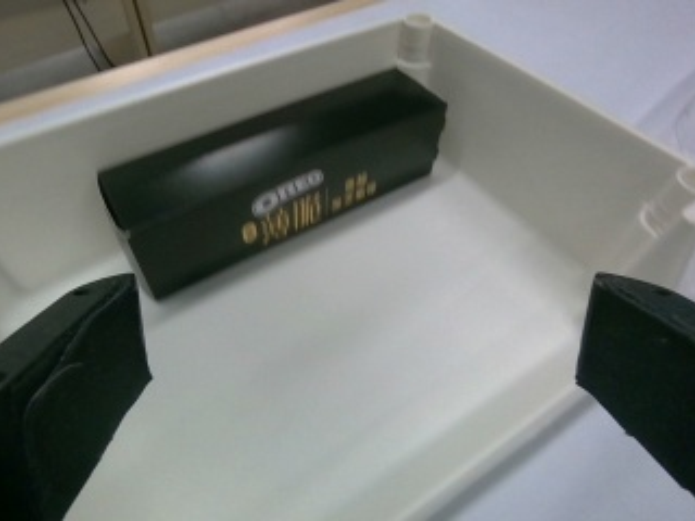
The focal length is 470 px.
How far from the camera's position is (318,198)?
261 mm

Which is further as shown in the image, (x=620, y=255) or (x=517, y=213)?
(x=517, y=213)

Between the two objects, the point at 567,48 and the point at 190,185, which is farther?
the point at 567,48

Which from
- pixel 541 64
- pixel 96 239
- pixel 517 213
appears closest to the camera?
pixel 96 239

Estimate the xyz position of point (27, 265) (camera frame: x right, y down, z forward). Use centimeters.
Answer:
(-16.6, 0.3, 22.9)

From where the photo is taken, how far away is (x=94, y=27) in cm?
122.9

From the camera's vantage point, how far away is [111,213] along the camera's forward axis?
0.22 m

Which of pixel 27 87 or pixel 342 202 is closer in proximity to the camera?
pixel 342 202

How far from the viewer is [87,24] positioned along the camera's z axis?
121.3cm

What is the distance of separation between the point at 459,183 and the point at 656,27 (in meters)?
0.32

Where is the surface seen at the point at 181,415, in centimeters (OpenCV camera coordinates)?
(-7.5, 7.0, 20.5)

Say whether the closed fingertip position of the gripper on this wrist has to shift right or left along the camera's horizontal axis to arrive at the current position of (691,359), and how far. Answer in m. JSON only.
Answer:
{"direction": "right", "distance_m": 0.047}

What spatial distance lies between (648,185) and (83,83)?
0.43 metres

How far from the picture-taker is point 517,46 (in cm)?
43.1

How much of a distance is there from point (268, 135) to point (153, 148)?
0.06m

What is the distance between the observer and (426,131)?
280 millimetres

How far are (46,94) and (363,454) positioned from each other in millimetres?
401

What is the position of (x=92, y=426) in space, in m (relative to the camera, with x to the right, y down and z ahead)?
(-0.041, 0.027, 0.072)

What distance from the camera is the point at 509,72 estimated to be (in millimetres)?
250

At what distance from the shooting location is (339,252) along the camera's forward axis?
10.56 inches

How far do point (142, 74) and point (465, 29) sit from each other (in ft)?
0.99

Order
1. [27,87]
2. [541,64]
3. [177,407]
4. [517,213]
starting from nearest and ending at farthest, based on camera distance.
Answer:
[177,407] → [517,213] → [541,64] → [27,87]

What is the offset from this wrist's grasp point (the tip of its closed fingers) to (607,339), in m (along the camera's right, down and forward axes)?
(0.044, 0.007, -0.027)

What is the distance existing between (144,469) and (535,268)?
22.0cm

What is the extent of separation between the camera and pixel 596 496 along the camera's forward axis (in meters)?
0.20

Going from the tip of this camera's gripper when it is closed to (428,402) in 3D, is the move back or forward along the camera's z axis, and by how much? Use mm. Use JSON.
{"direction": "forward", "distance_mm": 104}

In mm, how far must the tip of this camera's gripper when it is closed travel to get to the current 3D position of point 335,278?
145
